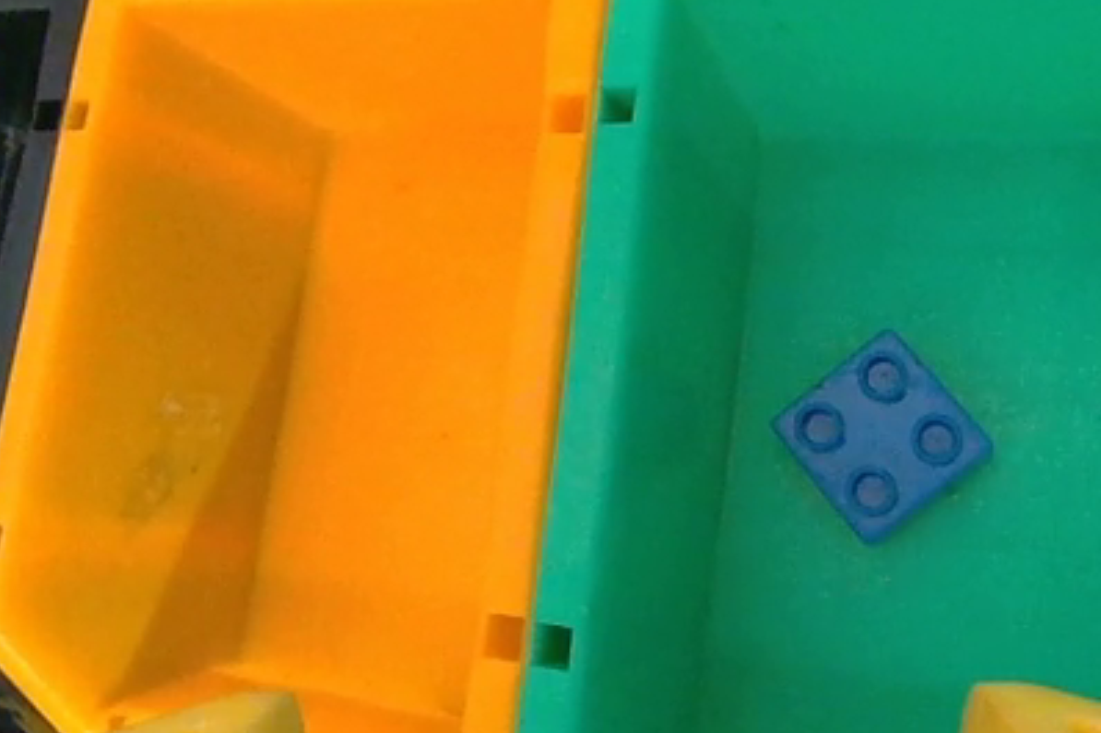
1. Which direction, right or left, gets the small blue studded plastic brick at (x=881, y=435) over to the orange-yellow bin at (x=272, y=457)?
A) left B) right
A
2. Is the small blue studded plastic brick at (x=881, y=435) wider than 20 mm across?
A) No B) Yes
B
